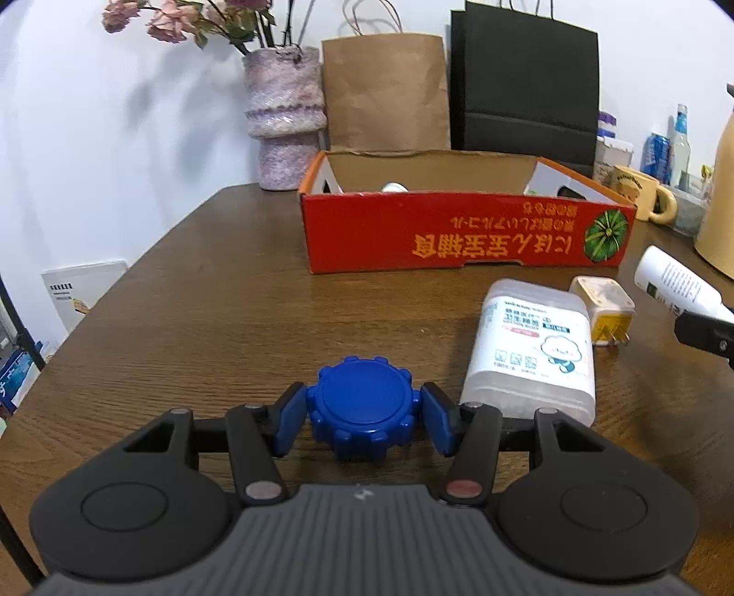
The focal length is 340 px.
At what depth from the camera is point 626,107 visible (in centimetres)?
49.2

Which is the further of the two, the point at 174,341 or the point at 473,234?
the point at 473,234

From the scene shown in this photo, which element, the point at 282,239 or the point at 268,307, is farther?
the point at 282,239

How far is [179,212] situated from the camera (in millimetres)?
660

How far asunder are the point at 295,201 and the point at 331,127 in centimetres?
17.2

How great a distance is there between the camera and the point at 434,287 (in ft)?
0.87

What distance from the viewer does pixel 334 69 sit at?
0.47 meters

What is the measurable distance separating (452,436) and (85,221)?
971 millimetres

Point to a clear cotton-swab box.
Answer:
(534, 350)

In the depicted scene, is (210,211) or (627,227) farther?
(210,211)

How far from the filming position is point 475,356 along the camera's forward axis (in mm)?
146

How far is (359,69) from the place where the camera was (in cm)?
46.6

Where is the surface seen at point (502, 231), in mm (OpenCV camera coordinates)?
(116, -63, 269)

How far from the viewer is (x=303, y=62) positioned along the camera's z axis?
16.24 inches

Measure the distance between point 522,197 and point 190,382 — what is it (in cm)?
28.0

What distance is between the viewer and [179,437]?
0.08m

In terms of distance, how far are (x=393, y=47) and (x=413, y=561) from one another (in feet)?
2.00

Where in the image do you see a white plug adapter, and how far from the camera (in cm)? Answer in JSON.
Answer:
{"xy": [603, 310], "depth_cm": 18.1}

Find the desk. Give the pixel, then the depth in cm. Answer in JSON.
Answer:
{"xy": [183, 320], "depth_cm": 24.0}

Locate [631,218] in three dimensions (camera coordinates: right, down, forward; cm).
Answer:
(26.9, -8.9, 26.0)

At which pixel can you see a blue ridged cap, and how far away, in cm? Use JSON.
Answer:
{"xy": [363, 408], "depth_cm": 13.6}
